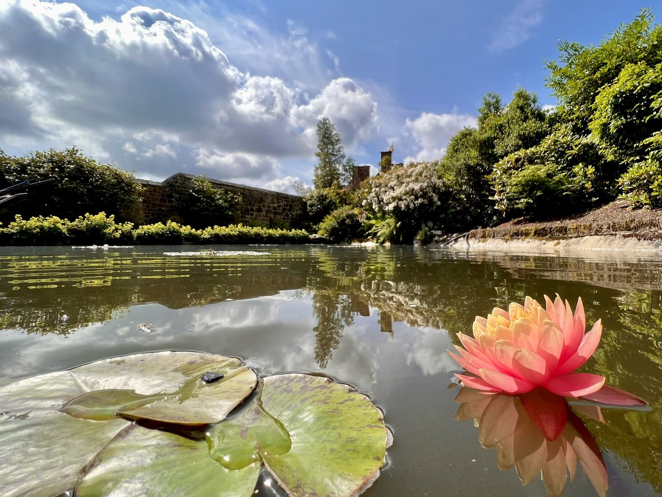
**What's the z-distance of the green lily pad at x=163, y=381 from the camera, in millimeters?**
275 millimeters

